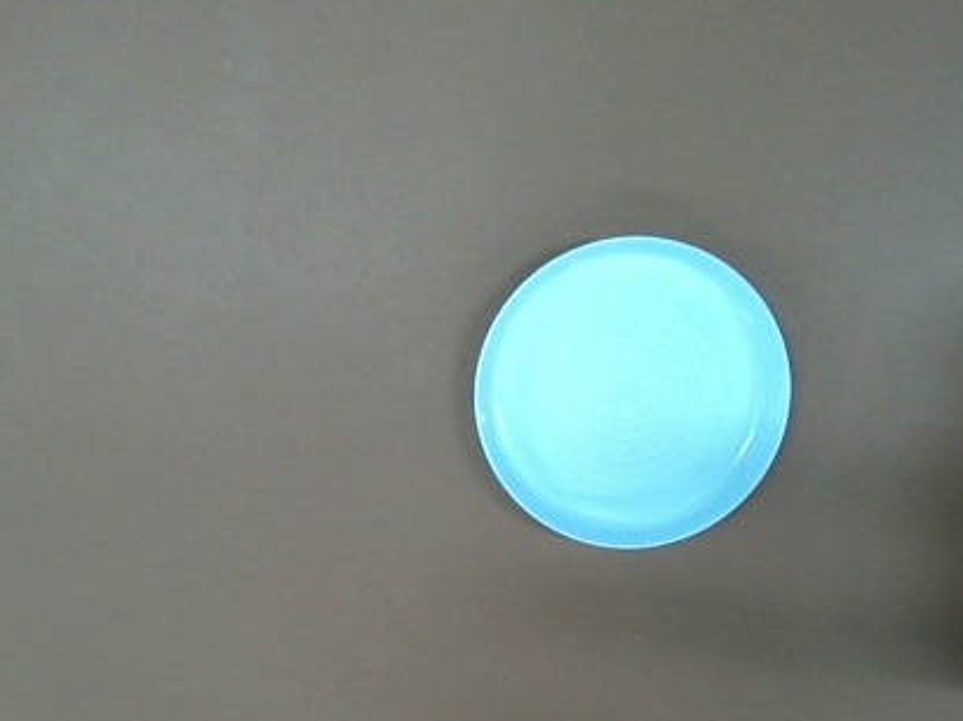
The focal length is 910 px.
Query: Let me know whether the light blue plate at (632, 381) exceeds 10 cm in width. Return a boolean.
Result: true
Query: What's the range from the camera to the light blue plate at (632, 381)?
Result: approx. 55.2 cm
